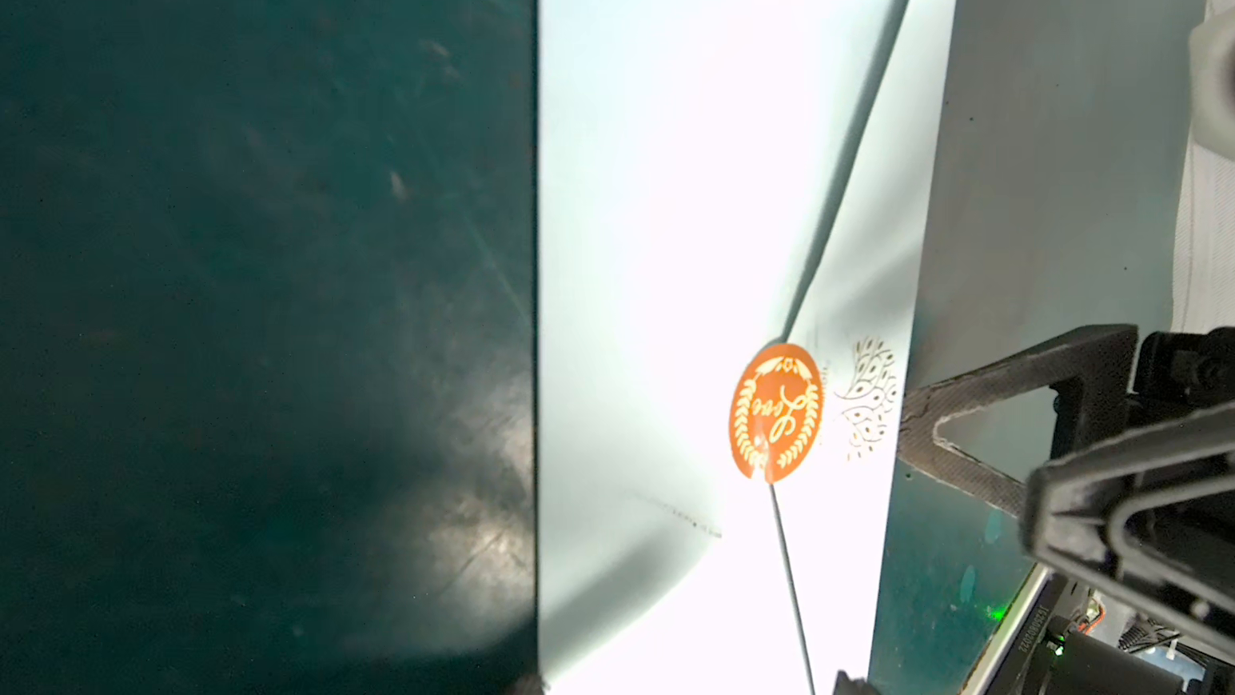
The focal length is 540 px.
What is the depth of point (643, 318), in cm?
9.7
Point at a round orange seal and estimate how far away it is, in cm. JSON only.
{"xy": [778, 393], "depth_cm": 12.6}
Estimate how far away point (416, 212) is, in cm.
7.0
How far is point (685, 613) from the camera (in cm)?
11.9
